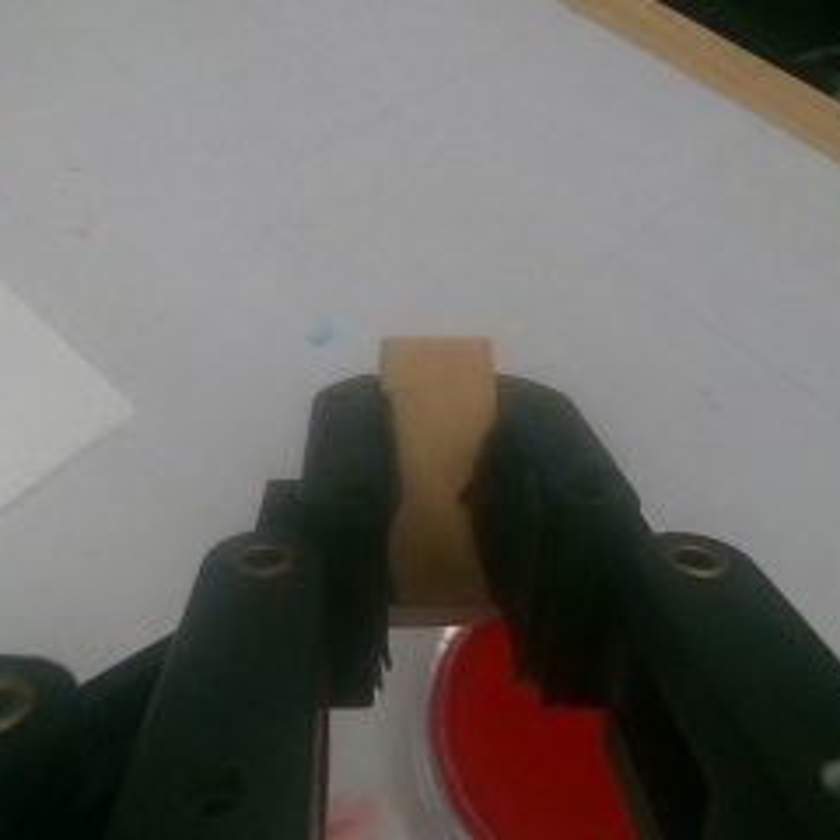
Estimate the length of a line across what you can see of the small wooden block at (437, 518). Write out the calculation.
True size ≈ 3.9 cm
Edges: (437, 337), (437, 624)
Size in the image = 624 - 337 = 287 px
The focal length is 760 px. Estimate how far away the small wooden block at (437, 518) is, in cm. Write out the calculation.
Depth = focal length * true size / size in the image = 760 * 3.9 / 287 = 10.3 cm
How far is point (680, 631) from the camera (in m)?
0.06
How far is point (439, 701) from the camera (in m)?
0.18
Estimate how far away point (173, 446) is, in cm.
22.7
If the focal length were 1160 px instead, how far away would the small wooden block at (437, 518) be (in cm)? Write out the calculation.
Depth = focal length * true size / size in the image = 1160 * 3.9 / 287 = 15.8 cm
